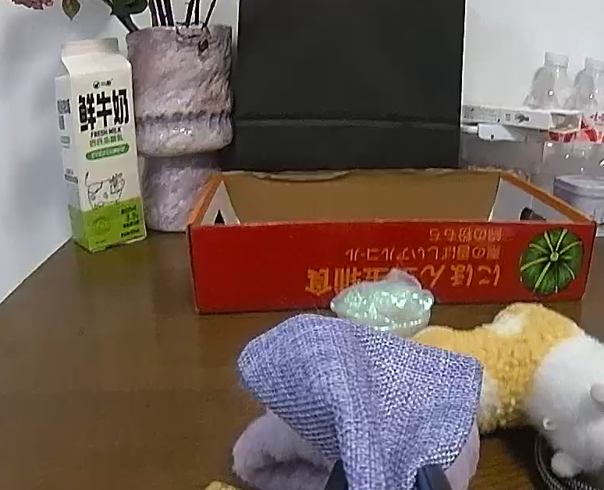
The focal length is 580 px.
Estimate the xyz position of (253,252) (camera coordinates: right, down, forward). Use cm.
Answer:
(-3.6, 0.5, 43.5)

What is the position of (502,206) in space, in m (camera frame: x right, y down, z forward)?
(0.227, -0.047, 0.637)

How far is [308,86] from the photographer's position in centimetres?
64.5

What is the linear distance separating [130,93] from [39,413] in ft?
1.313

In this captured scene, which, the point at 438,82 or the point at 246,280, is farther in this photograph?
the point at 438,82

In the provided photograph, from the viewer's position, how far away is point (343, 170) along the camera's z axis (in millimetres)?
664

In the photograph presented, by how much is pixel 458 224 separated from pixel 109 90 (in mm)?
404

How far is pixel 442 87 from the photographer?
0.633 metres

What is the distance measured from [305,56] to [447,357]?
51.1 cm

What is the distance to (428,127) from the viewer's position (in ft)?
2.124

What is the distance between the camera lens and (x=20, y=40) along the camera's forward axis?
2.379 ft

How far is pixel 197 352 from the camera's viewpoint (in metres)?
0.394

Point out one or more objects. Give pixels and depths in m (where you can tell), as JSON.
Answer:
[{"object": "small tin", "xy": [600, 204]}, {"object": "black paper bag", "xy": [350, 56], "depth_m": 0.634}, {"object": "purple cloth pouch", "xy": [370, 407], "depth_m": 0.159}, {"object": "milk carton", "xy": [101, 142], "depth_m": 0.611}, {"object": "brown table", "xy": [26, 407], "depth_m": 0.332}]

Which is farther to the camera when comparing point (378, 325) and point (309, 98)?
point (309, 98)

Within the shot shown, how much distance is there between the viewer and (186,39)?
24.06 inches

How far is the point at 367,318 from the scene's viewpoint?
33.2 centimetres

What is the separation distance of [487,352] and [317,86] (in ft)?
1.458

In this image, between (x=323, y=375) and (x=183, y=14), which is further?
(x=183, y=14)
